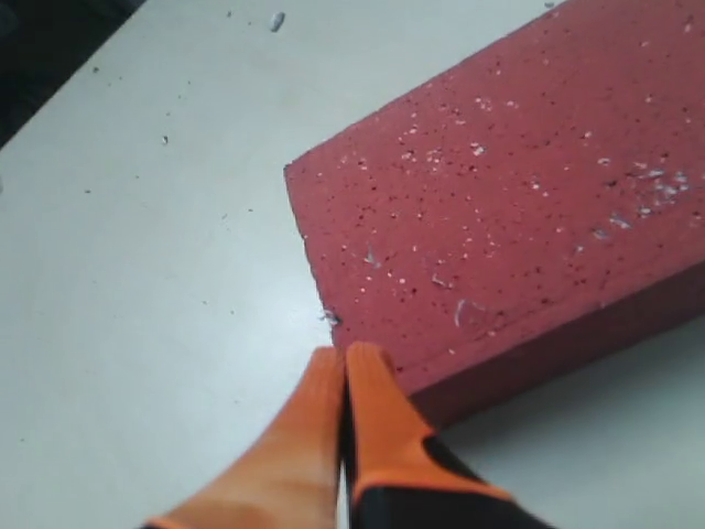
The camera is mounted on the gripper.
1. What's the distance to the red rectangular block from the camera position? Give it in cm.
17.6 centimetres
